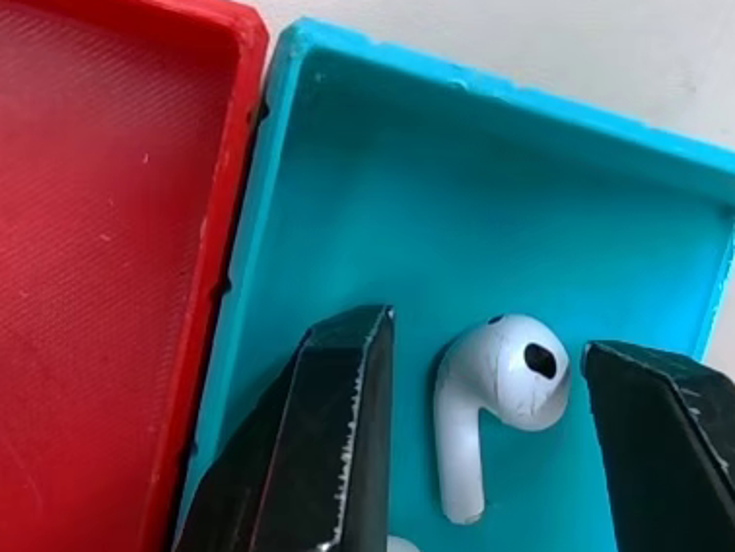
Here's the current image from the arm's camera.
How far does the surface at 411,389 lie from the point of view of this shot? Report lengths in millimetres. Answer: approximately 108 millimetres
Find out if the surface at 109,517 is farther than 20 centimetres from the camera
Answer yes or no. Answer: no
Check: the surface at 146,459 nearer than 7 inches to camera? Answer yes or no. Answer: yes
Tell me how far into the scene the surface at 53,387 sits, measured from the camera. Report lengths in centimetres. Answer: approximately 9.7 centimetres
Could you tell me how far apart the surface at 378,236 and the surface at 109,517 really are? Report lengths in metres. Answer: approximately 0.050 metres
